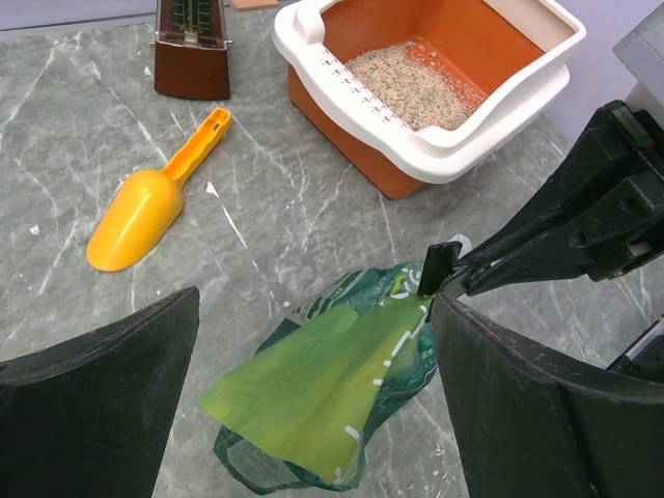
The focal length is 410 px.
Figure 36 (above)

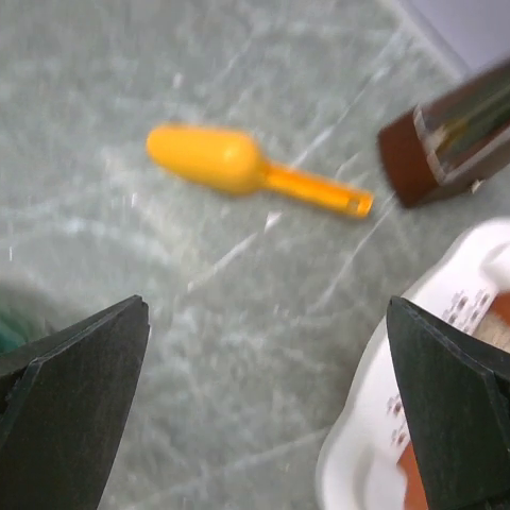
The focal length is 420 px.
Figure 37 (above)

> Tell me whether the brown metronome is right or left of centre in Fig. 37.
Right.
